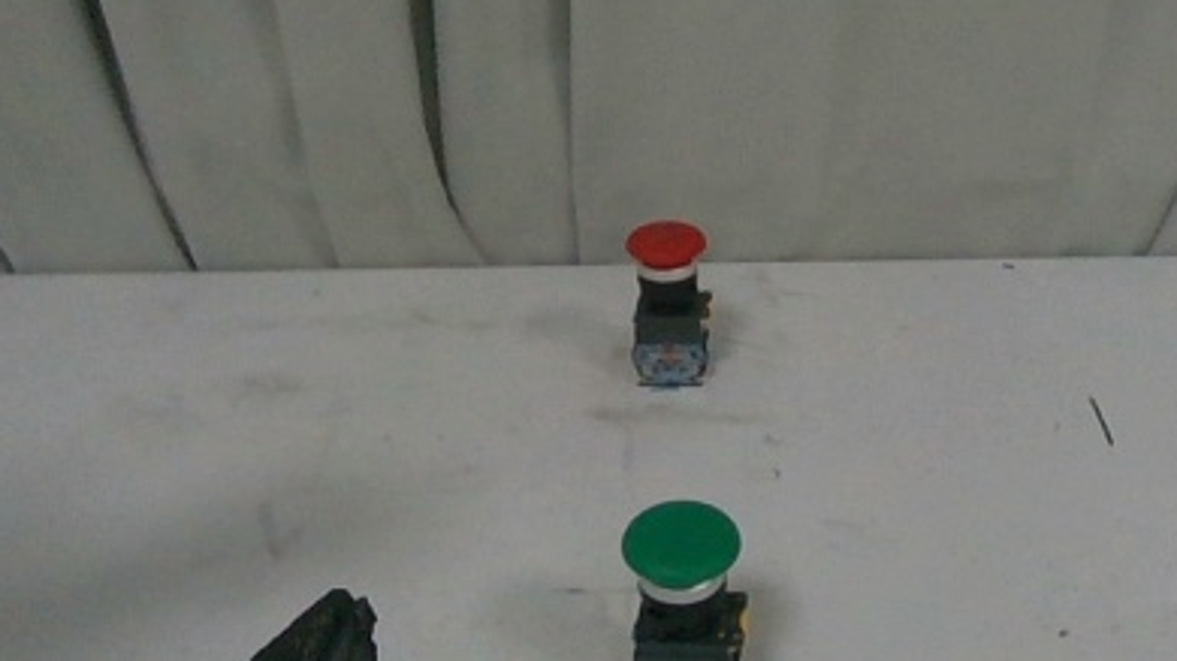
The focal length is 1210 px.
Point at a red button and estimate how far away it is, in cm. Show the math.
Pixel: (662, 303)
Edges: (665, 221), (674, 386)
Size in pixels = sqrt((674 - 665)**2 + (386 - 221)**2) = 165 px
Real size ~ 8.2 cm
Distance from the camera = focal length * real size / size in pixels = 1210 * 8.2 / 165 = 60.1 cm
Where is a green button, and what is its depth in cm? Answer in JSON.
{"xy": [680, 617], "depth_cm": 38.5}
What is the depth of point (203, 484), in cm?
53.8
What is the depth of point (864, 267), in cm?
69.5
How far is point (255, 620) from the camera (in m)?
0.465
